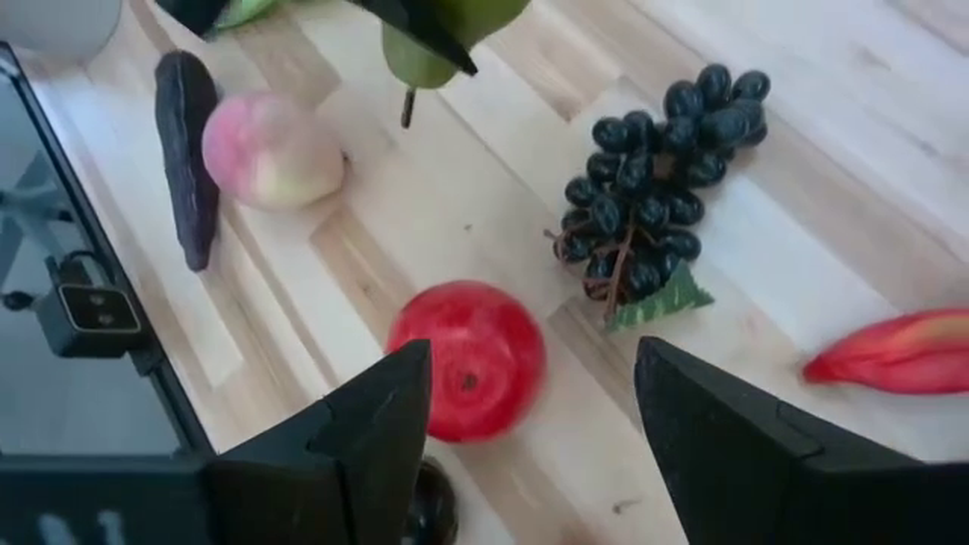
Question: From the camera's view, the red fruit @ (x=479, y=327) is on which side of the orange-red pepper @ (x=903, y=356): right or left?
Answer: Left

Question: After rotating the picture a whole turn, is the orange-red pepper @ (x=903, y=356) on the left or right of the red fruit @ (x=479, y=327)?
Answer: Right

